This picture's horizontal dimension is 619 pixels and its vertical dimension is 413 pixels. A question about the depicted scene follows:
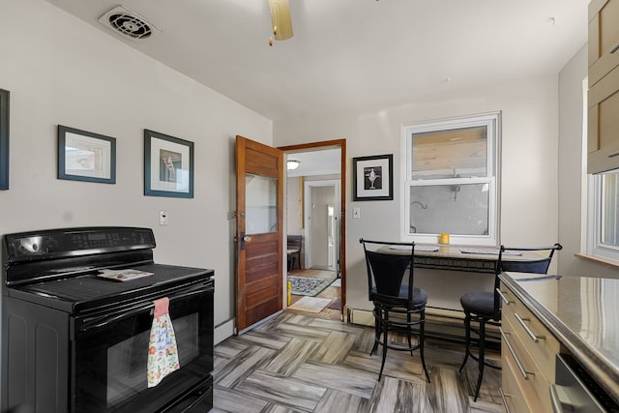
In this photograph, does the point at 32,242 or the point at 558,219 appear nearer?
the point at 32,242

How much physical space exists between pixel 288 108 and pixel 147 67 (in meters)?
1.44

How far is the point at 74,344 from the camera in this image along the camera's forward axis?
1.07m

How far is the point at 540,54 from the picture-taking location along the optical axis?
2.08 m

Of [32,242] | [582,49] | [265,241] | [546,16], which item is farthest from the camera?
[265,241]

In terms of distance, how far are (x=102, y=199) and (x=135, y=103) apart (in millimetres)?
724

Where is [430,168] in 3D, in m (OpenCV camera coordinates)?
(1.25, -0.39, 2.92)

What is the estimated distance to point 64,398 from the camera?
1.08 m

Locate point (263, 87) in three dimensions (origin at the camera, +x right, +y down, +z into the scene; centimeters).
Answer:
(-42, -110, 260)

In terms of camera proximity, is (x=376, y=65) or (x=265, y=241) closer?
(x=376, y=65)

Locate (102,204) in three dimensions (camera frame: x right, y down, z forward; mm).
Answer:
(-1304, -12, 1776)

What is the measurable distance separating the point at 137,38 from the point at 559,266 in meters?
3.57

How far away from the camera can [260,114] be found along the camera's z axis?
3.32m

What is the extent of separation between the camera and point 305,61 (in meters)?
2.15

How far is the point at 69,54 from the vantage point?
1636 mm

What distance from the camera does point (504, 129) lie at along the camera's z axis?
8.38 feet

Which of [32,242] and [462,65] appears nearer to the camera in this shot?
[32,242]

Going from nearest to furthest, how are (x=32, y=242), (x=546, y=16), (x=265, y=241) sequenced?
(x=32, y=242) < (x=546, y=16) < (x=265, y=241)

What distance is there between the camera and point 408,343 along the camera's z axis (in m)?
2.44

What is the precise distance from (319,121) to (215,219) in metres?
1.63

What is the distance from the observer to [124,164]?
1.91m

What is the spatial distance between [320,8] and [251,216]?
2050 mm

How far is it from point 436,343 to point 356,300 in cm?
85
